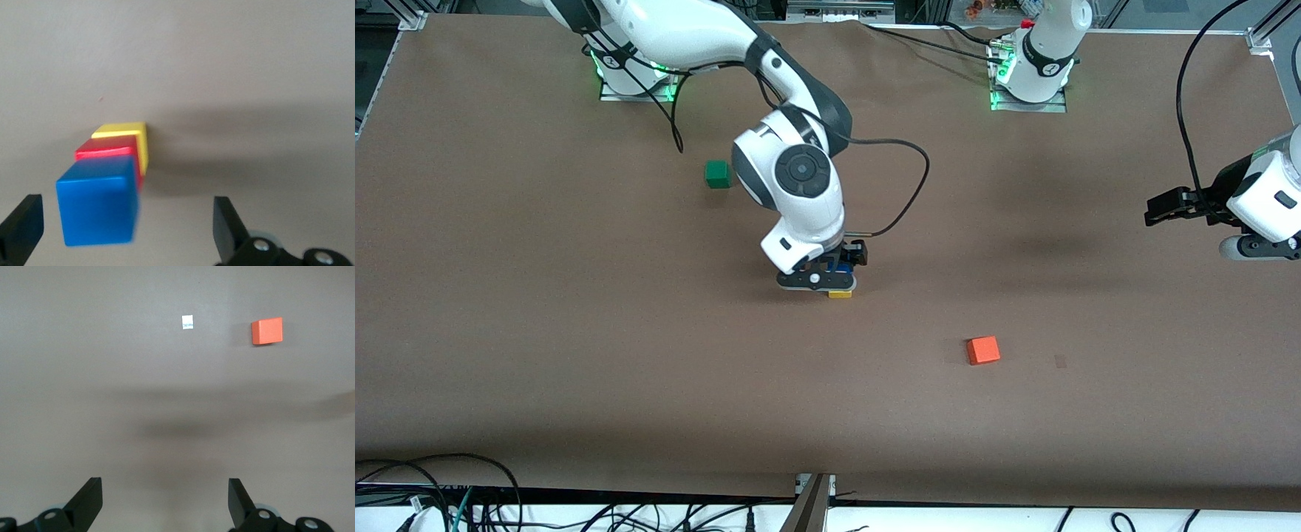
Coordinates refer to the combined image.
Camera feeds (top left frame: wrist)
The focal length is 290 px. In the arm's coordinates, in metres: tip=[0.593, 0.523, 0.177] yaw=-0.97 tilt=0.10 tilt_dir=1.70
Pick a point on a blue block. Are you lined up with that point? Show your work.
Blue block: at (98, 201)
Going straight down, the gripper lands at: (153, 138)
Error right in the picture ≈ -0.025 m
Error up in the picture ≈ -0.007 m
Picture right, in the arm's axes = (cos(yaw), sin(yaw)) = (cos(-0.97), sin(-0.97)) = (0.565, -0.825)
Picture up, in the arm's axes = (-sin(yaw), cos(yaw)) = (0.825, 0.565)
Move = error right · picture right + error up · picture up = -0.025 · (0.565, -0.825) + (-0.007) · (0.825, 0.565) = (-0.020, 0.017) m
New position = tip + move = (0.593, 0.523) + (-0.020, 0.017) = (0.573, 0.540) m
Distance to move = √((-0.020)² + 0.017²) = 0.026 m
Lined up (within 0.02 m)? 0.026 ≥ 0.02, so no
